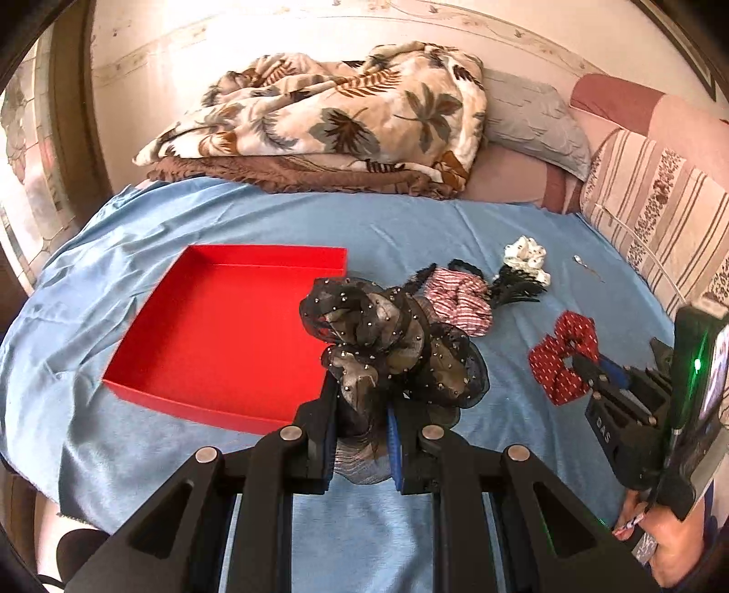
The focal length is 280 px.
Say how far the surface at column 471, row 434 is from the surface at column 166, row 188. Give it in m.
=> 0.755 metres
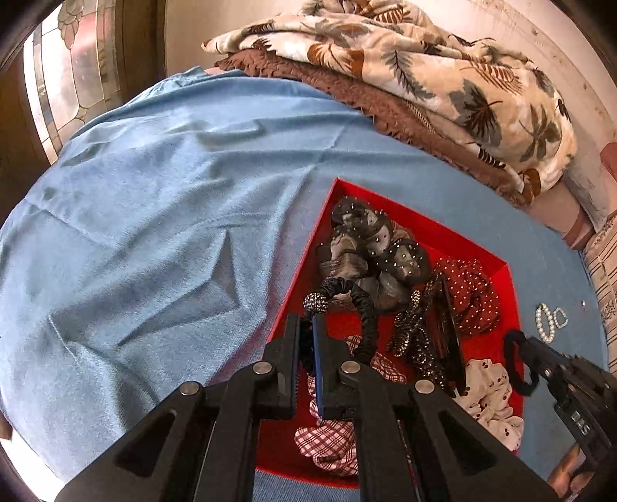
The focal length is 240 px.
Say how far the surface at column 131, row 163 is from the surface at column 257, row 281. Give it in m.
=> 0.236 metres
